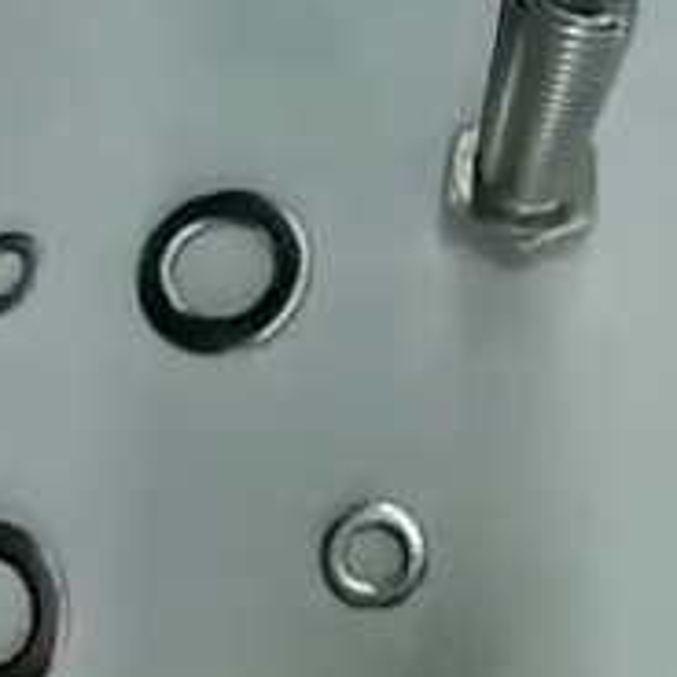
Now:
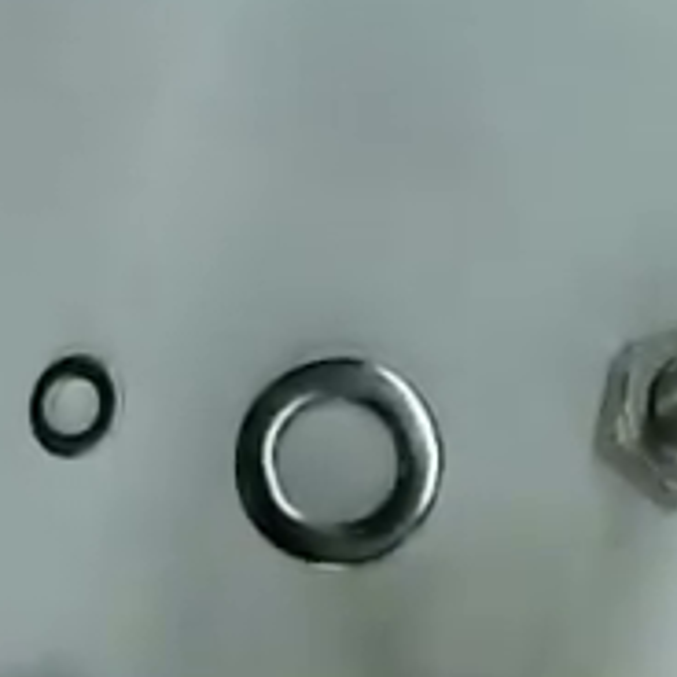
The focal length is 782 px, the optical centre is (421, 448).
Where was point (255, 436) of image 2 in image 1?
[153, 260]
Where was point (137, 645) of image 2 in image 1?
[65, 458]
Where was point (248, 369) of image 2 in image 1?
[144, 212]
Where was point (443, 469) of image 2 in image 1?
[312, 256]
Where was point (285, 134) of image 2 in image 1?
[163, 40]
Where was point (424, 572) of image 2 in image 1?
[308, 347]
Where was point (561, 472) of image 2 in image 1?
[417, 250]
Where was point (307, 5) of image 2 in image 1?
out of view
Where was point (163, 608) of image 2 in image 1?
[85, 420]
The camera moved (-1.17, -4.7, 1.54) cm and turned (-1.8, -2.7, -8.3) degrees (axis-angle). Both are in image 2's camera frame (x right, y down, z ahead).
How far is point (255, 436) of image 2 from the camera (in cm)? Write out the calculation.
Match in image 1: (153, 260)
Lens distortion: too large to triangulate
Depth by eye ≈ 13.3 cm
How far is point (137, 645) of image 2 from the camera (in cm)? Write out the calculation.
Match in image 1: (65, 458)
Lens distortion: too large to triangulate
Depth by eye ≈ 12.9 cm
